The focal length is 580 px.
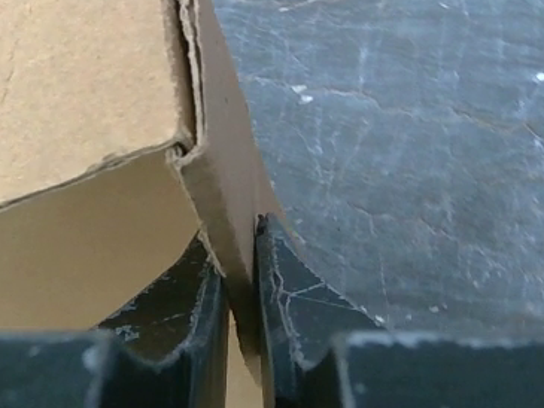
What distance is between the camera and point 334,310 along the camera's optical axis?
0.287 feet

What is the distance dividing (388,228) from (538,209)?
62 millimetres

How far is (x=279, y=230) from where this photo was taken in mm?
131

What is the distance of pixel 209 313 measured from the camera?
0.284 feet

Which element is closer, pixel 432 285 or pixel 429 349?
pixel 429 349

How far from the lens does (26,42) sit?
110 millimetres

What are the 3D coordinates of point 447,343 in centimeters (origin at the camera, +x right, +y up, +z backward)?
(1.0, -0.8, -3.5)

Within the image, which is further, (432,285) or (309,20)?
(309,20)

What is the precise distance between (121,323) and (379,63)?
22.8cm

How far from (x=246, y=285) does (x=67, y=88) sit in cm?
5.0

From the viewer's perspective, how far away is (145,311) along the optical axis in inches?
3.38

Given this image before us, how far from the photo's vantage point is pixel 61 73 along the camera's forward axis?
0.341 feet

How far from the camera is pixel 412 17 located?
285 millimetres

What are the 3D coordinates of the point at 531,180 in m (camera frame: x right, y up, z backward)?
(0.109, 0.010, -0.249)

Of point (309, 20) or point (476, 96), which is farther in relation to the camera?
point (309, 20)

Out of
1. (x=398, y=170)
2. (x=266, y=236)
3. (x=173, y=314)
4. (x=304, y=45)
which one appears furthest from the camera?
(x=304, y=45)

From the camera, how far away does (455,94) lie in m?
0.268

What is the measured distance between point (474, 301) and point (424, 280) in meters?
0.021

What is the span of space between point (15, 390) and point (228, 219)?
0.237 feet

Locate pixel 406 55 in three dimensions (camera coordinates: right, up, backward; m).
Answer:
(0.065, 0.072, -0.279)

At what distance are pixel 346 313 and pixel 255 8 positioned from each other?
9.91 inches

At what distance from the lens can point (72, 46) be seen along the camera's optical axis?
10.6 cm

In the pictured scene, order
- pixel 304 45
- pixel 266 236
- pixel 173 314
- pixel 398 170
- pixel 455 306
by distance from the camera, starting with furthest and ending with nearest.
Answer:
pixel 304 45
pixel 398 170
pixel 455 306
pixel 266 236
pixel 173 314
